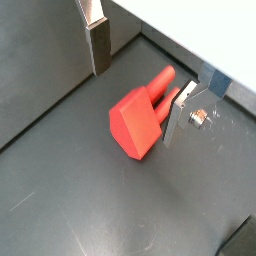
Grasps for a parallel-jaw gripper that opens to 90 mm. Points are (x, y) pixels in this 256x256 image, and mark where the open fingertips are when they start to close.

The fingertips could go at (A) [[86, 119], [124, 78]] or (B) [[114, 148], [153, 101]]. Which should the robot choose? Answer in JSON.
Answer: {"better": "B", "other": "misses"}

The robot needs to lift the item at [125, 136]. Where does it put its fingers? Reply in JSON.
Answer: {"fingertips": [[117, 145], [154, 106]]}

